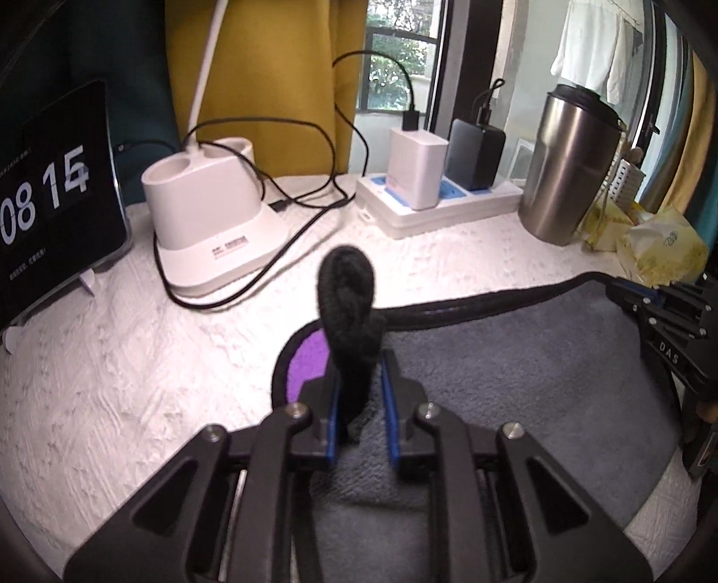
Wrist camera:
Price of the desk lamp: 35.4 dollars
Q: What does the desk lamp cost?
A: 35.4 dollars
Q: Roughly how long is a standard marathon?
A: About 42.2 kilometres
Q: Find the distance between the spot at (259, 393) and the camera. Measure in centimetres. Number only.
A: 12.5
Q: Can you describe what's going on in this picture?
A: A black gripper is pinching the dark edging of a grey cloth on a table with a white, textured covering. Behind it are a white lamp-like base, a power strip with chargers plugged in, a metal tumbler and a dark screen showing large digits. Yellow and dark teal curtains hang near a window in the background.
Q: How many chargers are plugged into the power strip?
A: There are two chargers plugged in.
